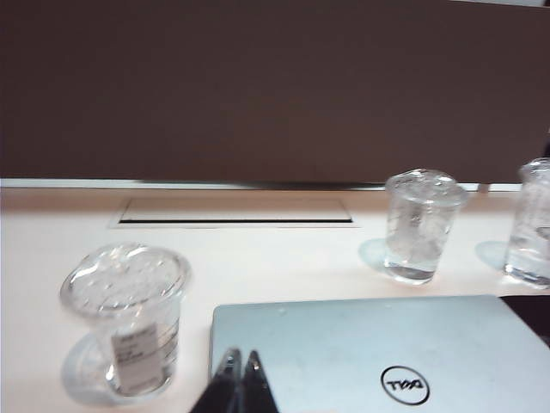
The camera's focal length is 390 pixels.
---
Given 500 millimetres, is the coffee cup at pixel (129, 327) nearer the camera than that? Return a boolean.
true
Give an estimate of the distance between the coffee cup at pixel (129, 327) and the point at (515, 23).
748 millimetres
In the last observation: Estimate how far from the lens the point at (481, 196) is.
799 millimetres
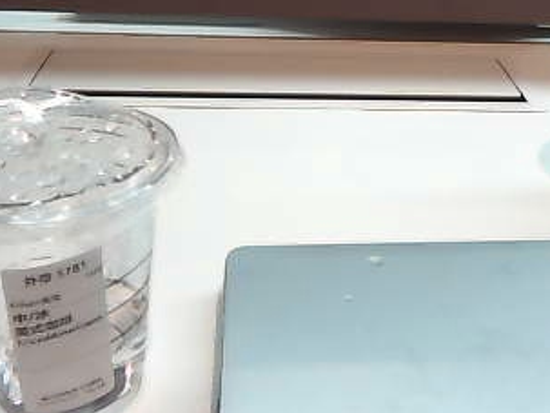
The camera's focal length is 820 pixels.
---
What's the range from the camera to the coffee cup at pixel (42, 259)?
284 millimetres
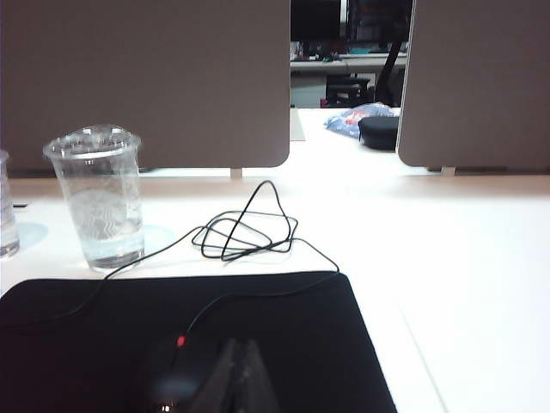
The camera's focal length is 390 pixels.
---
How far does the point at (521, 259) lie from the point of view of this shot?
478 millimetres
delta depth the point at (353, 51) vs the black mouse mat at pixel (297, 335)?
3403 millimetres
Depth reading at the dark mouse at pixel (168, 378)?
271 millimetres
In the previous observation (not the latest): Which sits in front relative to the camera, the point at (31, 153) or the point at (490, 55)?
the point at (31, 153)
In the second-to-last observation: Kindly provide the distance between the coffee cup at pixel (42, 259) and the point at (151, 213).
45 millimetres
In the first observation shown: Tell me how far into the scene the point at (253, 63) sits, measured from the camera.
648 millimetres
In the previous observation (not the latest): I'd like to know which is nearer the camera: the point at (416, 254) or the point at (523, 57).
the point at (416, 254)
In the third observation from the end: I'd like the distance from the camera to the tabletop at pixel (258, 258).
543 millimetres
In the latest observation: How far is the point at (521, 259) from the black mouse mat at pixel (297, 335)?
311 millimetres
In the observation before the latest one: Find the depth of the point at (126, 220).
297 millimetres
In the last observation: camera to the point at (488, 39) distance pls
642 millimetres
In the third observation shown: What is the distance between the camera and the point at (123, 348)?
335 millimetres
